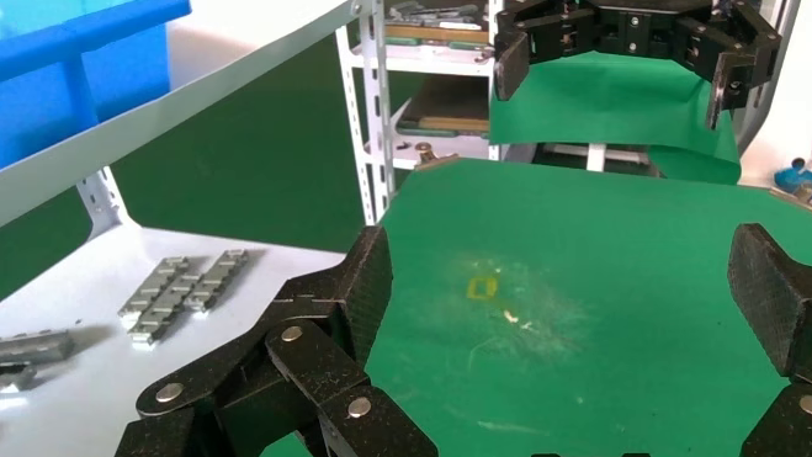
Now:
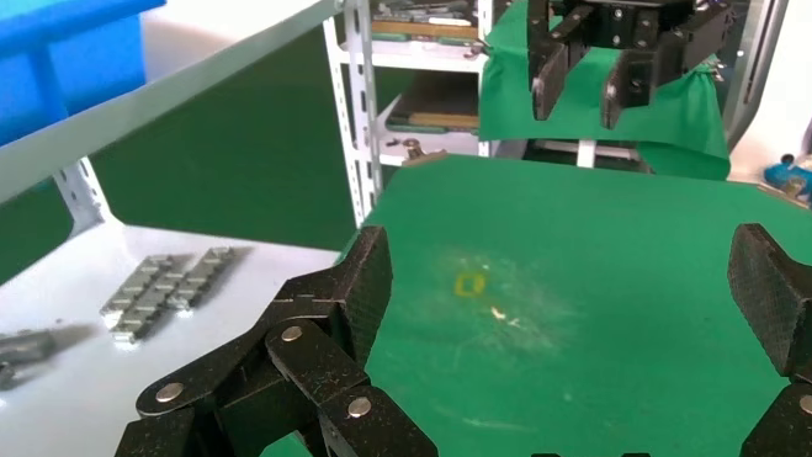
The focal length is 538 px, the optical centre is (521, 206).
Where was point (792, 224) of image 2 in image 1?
[805, 229]
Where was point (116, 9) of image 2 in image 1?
[145, 18]
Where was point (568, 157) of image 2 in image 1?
[578, 160]
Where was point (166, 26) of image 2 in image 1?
[190, 34]
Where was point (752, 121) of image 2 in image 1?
[762, 125]
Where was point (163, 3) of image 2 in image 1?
[188, 11]
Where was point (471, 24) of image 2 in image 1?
[481, 28]
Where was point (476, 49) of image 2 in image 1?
[486, 54]
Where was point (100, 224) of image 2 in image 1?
[118, 227]
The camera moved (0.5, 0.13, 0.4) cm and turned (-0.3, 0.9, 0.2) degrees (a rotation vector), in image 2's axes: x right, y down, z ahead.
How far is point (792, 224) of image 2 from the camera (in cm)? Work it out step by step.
Same point in image 1: (805, 229)
Lens distortion: small
With the camera's turn undone = (805, 229) rotated by (0.3, -0.9, -0.2) degrees = (794, 225)
Shift in x = 794 - 792 = 2 px, too small to triangulate
Depth by eye ~ 75.0 cm
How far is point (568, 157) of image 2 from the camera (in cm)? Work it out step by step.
Same point in image 1: (578, 160)
Lens distortion: small
With the camera's turn undone = (578, 160) rotated by (0.3, -0.9, -0.2) degrees = (569, 157)
Shift in x = 569 - 568 = 1 px, too small to triangulate
Depth by eye ~ 254.5 cm
